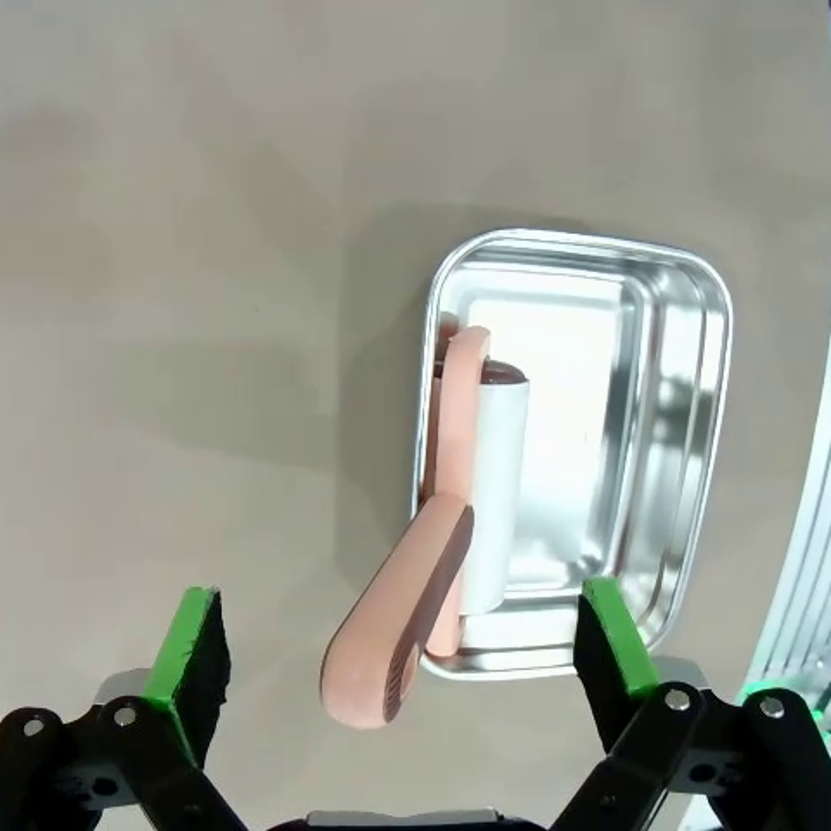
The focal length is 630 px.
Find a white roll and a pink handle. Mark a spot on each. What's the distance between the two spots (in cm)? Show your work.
White roll: pixel (494, 492), depth ≈ 24.6 cm
Pink handle: pixel (393, 641), depth ≈ 13.6 cm
Difference across the image ≈ 4.6 cm
Depth difference = 24.6 - 13.6 = 11.0 cm
Distance = sqrt(difference across the image^2 + depth difference^2) = sqrt(4.6^2 + 11.0^2) = 11.9 cm
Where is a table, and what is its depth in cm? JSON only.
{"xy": [101, 347], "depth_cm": 25.8}
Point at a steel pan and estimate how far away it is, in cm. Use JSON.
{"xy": [655, 449], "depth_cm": 28.0}
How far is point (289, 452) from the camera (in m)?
0.280
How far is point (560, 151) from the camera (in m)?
0.258
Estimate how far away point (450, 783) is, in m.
0.345
